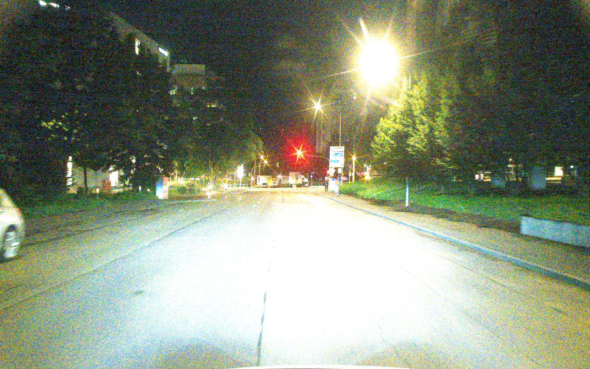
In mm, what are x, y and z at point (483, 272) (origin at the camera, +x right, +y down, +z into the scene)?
(3306, 1554, 8922)

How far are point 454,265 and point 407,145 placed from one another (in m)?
19.0

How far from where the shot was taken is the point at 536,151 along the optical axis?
1450 centimetres

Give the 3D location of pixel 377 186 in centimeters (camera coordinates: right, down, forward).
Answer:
(753, 46, 4788)

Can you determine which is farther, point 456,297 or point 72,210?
point 72,210

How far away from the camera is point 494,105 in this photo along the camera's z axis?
1593 centimetres

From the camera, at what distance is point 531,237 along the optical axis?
44.4 feet

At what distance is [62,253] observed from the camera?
33.2ft

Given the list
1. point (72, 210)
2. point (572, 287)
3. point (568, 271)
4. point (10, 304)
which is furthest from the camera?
point (72, 210)

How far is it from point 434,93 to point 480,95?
323 inches

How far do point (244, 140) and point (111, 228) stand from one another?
4575 cm

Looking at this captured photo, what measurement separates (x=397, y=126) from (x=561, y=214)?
14831 mm

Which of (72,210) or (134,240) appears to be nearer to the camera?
(134,240)

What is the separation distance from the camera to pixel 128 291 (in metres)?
6.70

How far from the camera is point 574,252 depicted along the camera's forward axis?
35.3 ft

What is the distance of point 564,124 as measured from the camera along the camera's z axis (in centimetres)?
1414

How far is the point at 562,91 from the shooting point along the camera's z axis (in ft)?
44.6

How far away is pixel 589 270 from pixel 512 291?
2.31 m

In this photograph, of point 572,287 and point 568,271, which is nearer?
point 572,287

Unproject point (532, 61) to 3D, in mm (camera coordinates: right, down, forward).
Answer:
(6806, -3342, 14512)

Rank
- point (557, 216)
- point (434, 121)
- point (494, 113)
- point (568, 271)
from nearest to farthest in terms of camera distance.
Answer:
point (568, 271) < point (557, 216) < point (494, 113) < point (434, 121)

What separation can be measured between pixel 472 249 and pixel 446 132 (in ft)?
27.5

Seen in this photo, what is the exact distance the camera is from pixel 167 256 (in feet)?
32.3
